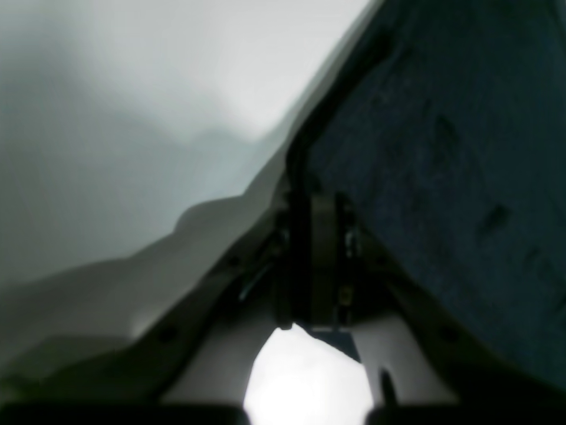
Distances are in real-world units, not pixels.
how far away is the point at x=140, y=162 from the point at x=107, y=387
7.9 centimeters.

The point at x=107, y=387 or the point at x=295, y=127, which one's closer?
The point at x=107, y=387.

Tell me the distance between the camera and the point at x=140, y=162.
11.4 centimeters.

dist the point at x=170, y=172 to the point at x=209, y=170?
1.4 centimeters.

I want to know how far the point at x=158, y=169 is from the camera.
11.7 centimeters.

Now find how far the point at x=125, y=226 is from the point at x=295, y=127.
7.3 centimeters.

